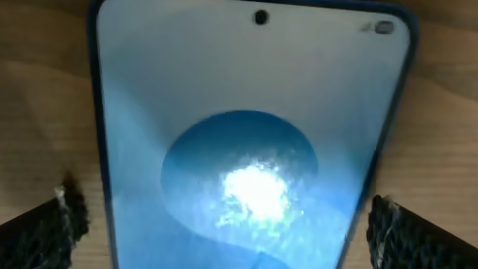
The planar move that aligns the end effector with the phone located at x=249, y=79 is 1cm right and 5cm up.
